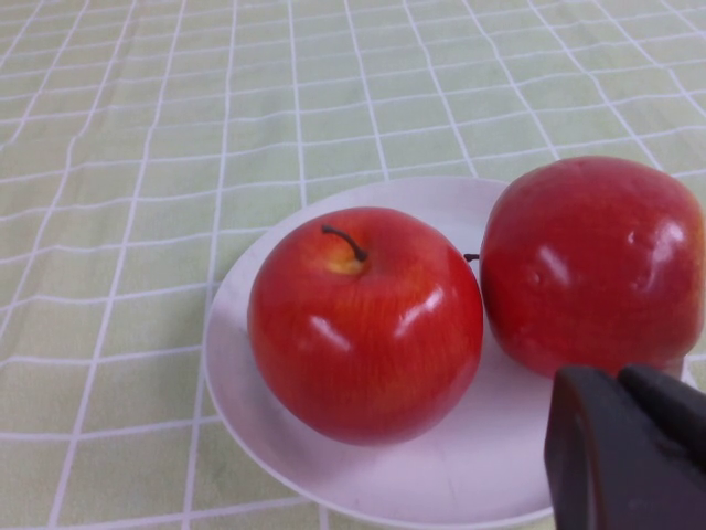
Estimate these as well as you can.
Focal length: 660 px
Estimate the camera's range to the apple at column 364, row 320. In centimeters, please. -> 20.0
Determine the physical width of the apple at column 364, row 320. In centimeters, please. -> 7.8
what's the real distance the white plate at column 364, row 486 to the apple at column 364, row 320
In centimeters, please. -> 6.9
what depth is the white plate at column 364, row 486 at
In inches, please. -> 9.2
